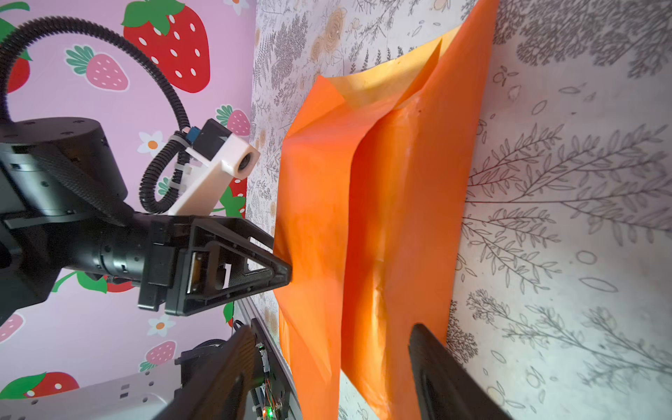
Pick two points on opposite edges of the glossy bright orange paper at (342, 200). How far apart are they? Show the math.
True size ≈ 14.2 cm
Edges: (279, 190), (460, 219)
Size in pixels = √((460 - 279)² + (219 - 190)²) = 183 px
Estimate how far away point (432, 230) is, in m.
0.133
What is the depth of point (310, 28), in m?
0.341
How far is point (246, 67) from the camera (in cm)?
63.7
